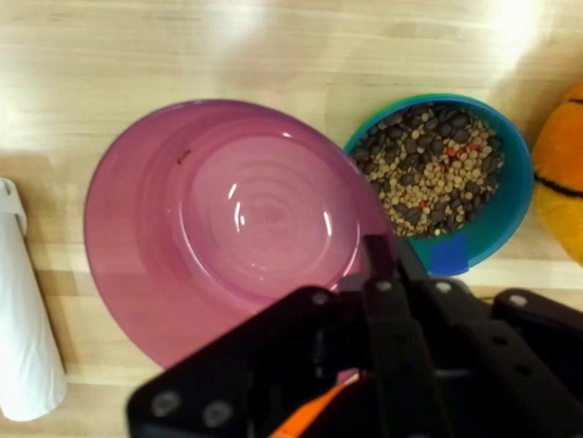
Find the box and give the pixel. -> I can't spot any box.
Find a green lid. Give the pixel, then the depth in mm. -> I can't spot any green lid.
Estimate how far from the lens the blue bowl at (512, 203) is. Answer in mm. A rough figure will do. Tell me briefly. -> 274 millimeters from the camera.
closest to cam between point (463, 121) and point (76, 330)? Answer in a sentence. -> Point (463, 121) is closest.
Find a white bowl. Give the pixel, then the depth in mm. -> I don't see a white bowl.
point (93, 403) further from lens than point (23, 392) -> yes
